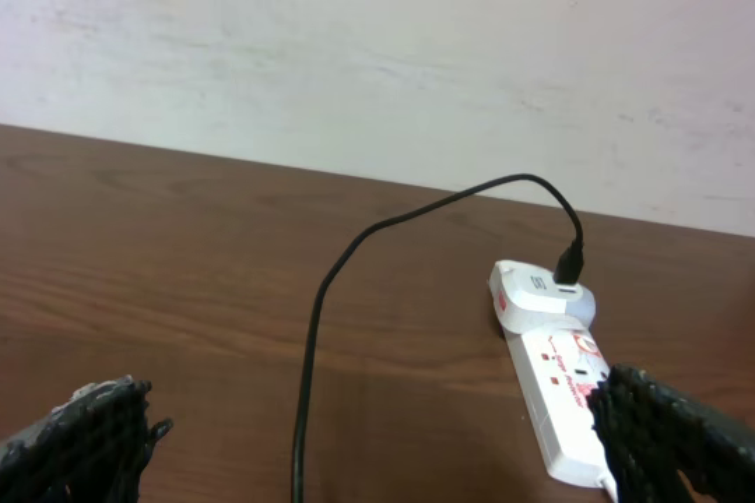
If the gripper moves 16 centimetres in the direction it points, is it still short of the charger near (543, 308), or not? yes
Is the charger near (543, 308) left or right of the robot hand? right
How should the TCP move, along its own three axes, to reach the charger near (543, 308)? right 12.9 centimetres, down 10.1 centimetres and forward 20.5 centimetres
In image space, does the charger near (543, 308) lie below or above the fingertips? above
